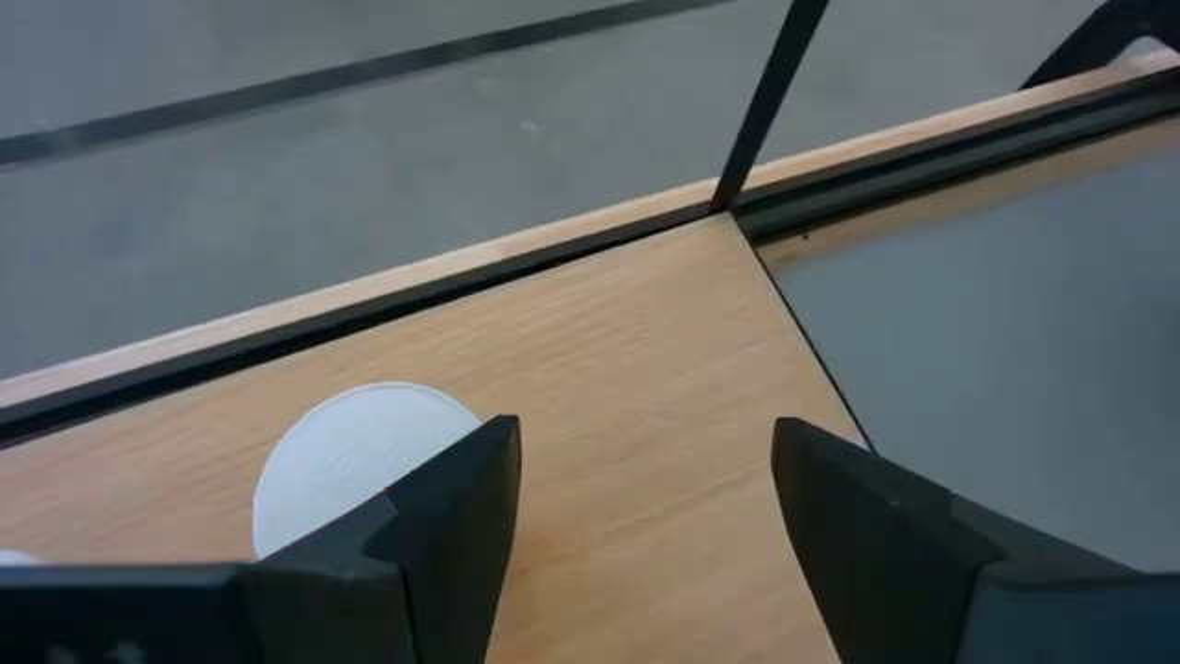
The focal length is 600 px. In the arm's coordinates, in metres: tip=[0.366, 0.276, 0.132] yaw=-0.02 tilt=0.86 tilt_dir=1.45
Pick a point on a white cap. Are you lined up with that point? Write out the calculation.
White cap: pixel (342, 463)
Going straight down, the gripper lands at: (602, 526)
Offset right in the picture ≈ -0.059 m
Offset up in the picture ≈ -0.001 m
Picture right, in the arm's axes = (cos(yaw), sin(yaw)) = (cos(-0.02), sin(-0.02)) = (1.000, -0.020)
Picture up, in the arm's axes = (-sin(yaw), cos(yaw)) = (0.020, 1.000)
Move = offset right × picture right + offset up × picture up = -0.059 × (1.000, -0.020) + (-0.001) × (0.020, 1.000) = (-0.059, 0.000) m
New position = tip + move = (0.366, 0.276) + (-0.059, 0.000) = (0.307, 0.276) m
Length of the move = √((-0.059)² + 0.000²) = 0.059 m
Lined up (within 0.02 m)? 0.059 ≥ 0.02, so no
